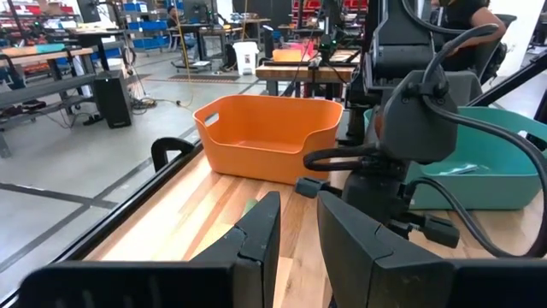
Question: Distance from point (208,84) to point (337,202)? Answer in cm. Return JSON.
Answer: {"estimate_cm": 528}

Question: Distance from point (473,198) to point (122,165)? Answer in cm. Return JSON.
Answer: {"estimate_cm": 265}

Question: Distance from point (245,104) to point (14,279)? Answer in cm. Return JSON.
Answer: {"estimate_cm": 163}

